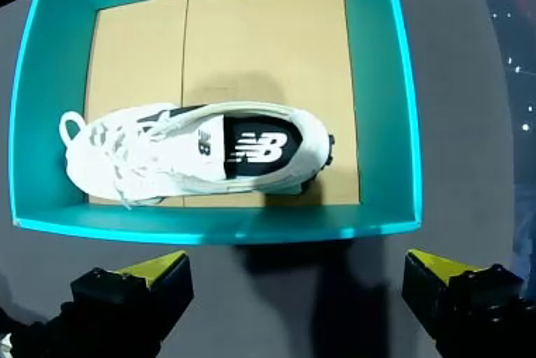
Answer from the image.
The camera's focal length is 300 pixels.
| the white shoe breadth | 7 cm |
